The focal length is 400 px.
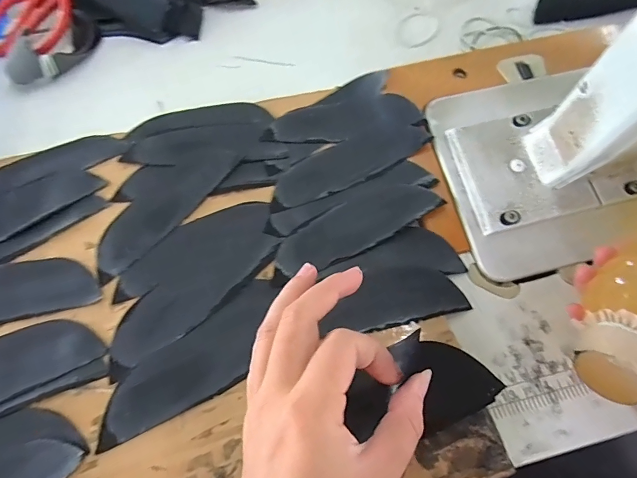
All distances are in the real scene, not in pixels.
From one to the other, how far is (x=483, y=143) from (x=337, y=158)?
0.129m

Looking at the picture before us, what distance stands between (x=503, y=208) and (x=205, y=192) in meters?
0.253

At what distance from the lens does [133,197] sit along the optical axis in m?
0.370

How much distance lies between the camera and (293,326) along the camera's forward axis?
19.7cm

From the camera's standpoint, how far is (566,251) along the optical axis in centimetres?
31.4

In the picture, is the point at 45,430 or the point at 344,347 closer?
the point at 344,347

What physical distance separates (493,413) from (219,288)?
0.220 m

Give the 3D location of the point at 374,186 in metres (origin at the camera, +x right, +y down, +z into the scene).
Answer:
(0.049, -0.046, 0.345)

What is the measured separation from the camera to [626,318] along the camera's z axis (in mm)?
205

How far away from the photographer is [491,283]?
31.0 cm

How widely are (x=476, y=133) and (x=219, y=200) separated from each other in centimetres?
23.2

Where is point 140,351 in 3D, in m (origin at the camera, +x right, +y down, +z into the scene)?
(-0.126, 0.080, 0.307)

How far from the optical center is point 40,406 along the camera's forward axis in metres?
0.298

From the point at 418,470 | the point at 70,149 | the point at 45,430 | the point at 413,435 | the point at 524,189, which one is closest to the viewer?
the point at 413,435

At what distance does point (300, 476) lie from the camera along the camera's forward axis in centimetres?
16.2

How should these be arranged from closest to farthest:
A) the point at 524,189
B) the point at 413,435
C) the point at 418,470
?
the point at 413,435, the point at 418,470, the point at 524,189

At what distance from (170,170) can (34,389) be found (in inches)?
7.52

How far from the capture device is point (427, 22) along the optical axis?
447 mm

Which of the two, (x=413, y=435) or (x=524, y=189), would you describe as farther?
(x=524, y=189)

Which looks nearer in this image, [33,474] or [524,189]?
[33,474]

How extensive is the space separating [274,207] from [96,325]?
158 millimetres

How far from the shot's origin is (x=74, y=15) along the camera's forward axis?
1.560 feet

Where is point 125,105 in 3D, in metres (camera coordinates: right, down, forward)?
(-0.196, -0.137, 0.430)
